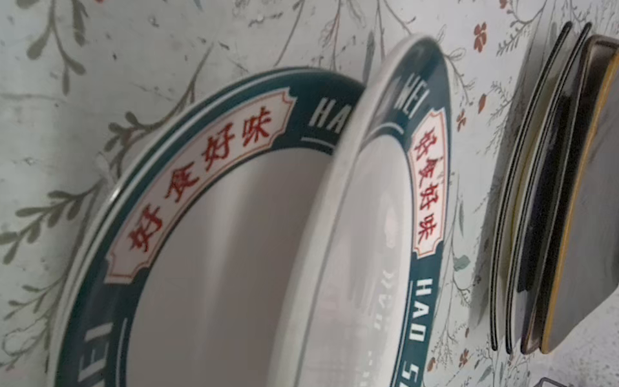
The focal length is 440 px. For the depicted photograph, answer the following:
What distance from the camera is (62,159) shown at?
0.115 m

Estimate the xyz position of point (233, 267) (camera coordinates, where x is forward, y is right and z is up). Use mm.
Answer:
(149, -27, -25)

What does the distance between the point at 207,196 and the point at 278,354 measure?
64 millimetres

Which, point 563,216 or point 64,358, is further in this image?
point 563,216

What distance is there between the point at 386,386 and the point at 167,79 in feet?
0.528

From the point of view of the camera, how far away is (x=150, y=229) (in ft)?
0.383

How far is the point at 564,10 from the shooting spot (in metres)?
0.367

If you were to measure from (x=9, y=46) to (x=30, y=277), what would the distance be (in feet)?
0.188

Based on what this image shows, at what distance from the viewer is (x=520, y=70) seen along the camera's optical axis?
0.330 m

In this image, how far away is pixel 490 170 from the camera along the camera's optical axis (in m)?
0.328

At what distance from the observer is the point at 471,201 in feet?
1.037

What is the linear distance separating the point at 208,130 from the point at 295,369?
0.222ft

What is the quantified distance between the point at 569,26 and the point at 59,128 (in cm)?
30.8

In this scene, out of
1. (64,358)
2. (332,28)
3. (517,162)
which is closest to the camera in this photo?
(64,358)

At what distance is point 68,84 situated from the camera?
113 mm

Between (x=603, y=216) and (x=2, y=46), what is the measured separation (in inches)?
16.22

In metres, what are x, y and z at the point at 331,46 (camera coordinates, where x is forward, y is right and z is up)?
(0.185, 0.008, 0.056)

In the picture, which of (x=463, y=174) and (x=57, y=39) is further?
(x=463, y=174)

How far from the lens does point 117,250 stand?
0.108 meters

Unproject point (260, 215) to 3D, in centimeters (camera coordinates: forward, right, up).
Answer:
(15.3, -1.8, -0.8)

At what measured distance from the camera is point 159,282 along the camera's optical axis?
12.6 cm

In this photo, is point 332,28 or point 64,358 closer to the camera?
point 64,358

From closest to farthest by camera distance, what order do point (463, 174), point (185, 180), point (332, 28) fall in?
point (185, 180), point (332, 28), point (463, 174)
